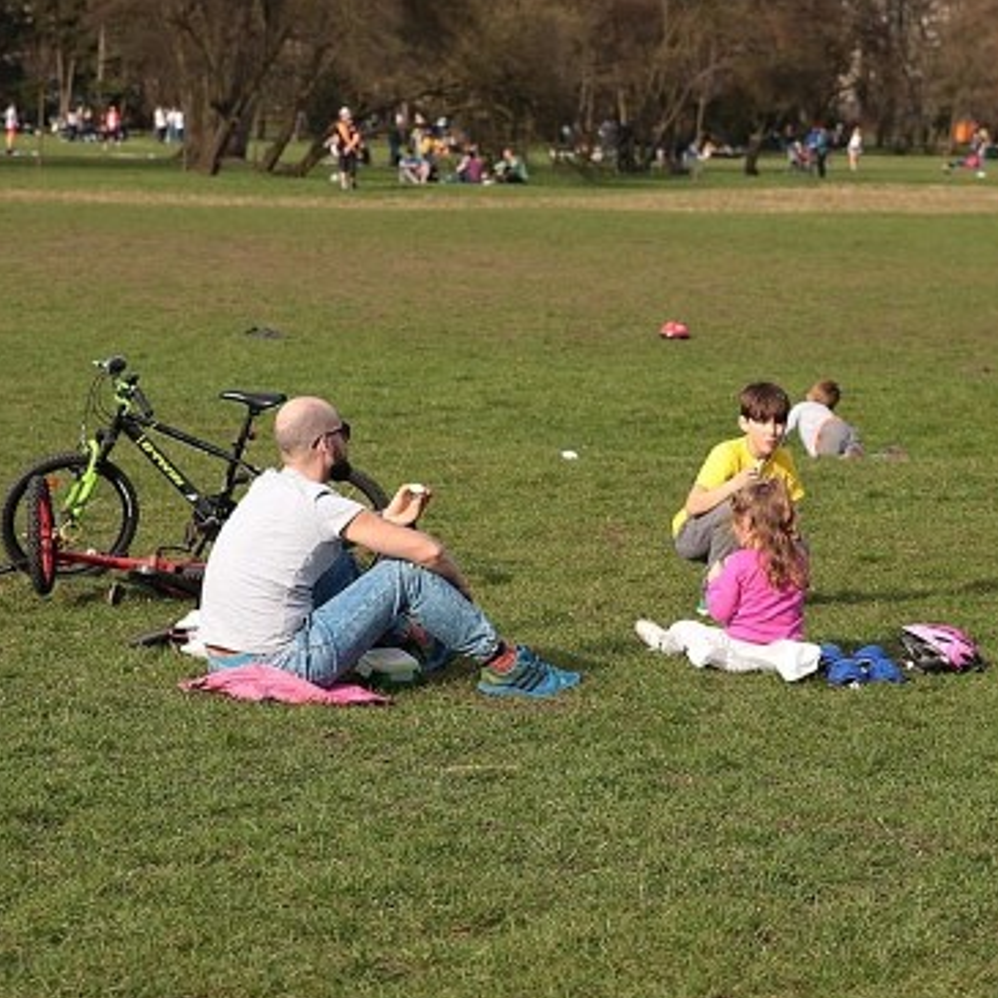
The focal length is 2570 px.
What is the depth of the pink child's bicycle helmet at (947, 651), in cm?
1002.3
